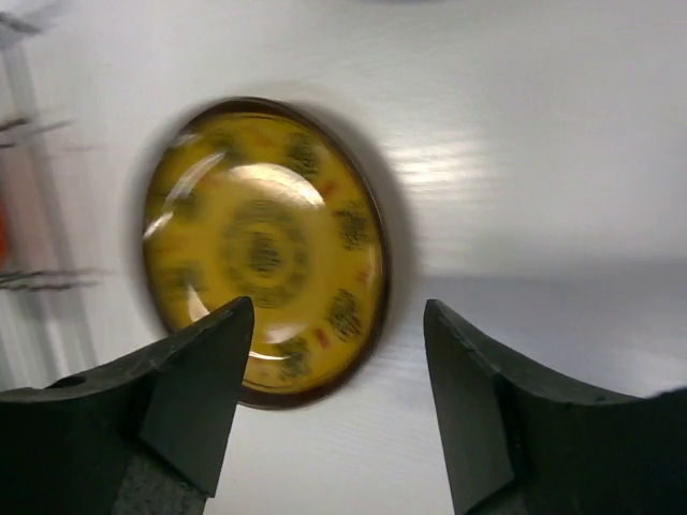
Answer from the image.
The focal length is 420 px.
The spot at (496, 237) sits 0.162 m from the camera.
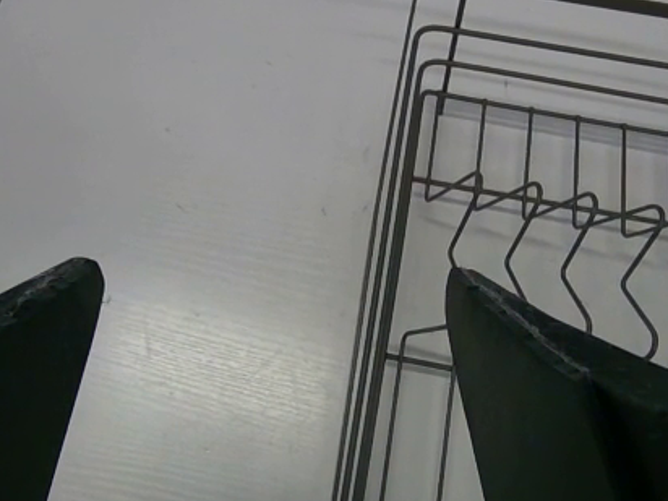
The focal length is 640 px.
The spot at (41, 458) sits 0.118 m from the camera.
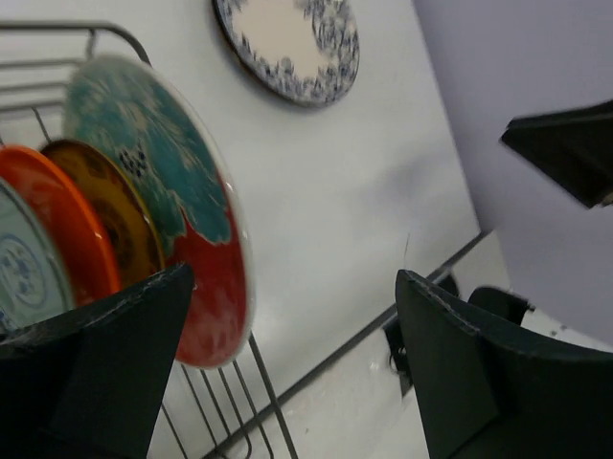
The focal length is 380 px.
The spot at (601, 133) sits 0.247 m from the camera.
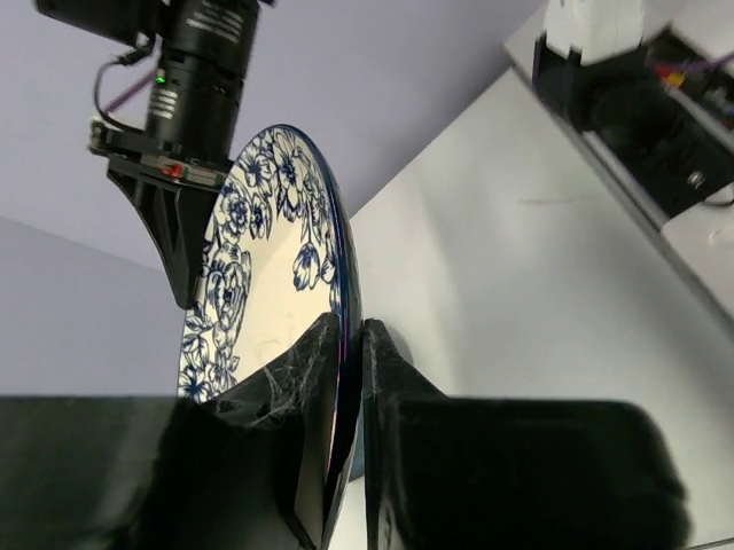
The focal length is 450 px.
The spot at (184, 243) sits 0.271 m from the camera.
